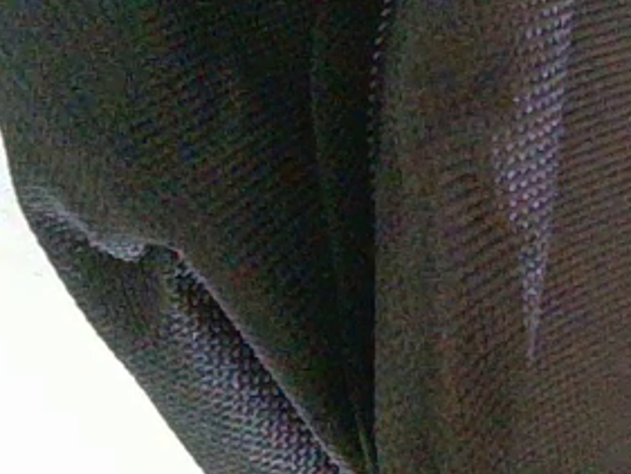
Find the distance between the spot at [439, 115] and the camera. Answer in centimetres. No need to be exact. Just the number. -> 8
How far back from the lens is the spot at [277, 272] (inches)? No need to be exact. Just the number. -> 4
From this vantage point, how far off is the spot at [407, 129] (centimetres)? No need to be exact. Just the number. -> 8
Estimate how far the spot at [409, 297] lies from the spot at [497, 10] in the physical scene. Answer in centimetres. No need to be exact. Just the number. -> 3
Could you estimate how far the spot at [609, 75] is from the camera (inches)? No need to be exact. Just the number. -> 5
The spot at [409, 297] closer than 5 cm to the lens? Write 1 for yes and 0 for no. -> 0
